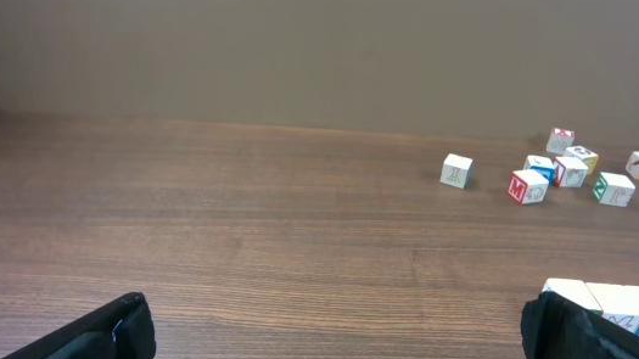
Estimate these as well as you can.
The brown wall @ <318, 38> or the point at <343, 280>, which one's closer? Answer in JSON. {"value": "point at <343, 280>"}
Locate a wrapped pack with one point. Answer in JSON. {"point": null}
